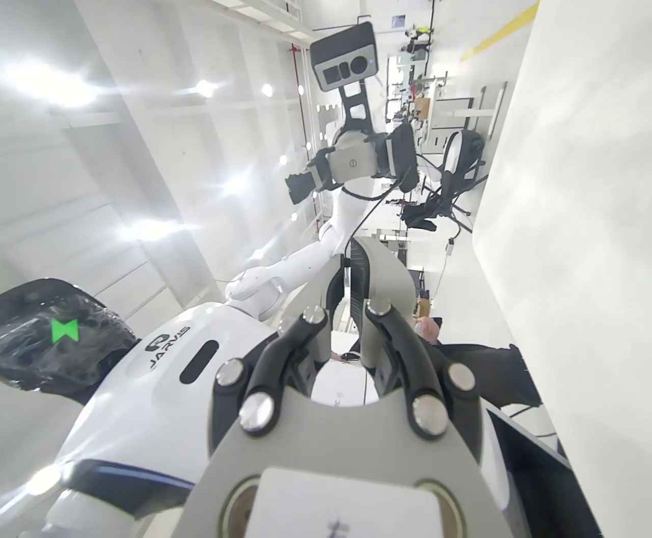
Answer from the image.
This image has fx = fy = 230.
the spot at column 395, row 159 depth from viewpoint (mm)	240
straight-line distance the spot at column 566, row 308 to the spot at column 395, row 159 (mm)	241
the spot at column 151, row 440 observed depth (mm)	294
